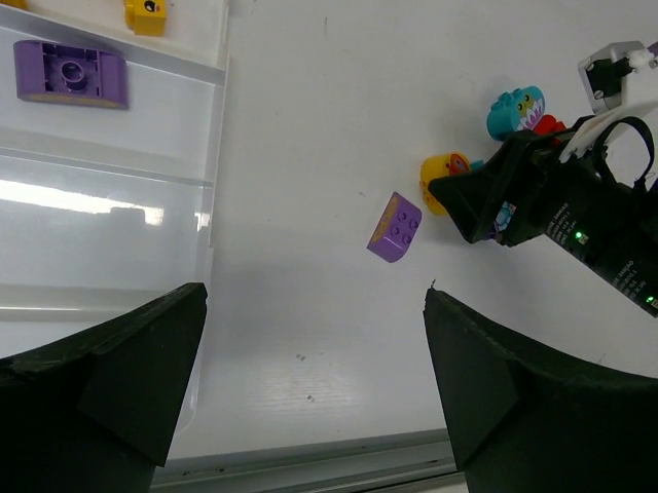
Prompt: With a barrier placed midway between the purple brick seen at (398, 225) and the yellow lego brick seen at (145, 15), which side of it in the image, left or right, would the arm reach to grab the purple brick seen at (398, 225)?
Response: Right.

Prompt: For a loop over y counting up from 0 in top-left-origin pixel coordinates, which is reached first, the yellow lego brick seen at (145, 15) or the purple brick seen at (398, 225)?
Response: The yellow lego brick.

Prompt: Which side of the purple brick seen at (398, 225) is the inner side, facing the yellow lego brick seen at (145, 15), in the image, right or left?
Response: Left.

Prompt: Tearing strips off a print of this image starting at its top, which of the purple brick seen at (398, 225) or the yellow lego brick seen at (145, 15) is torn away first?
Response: The yellow lego brick.

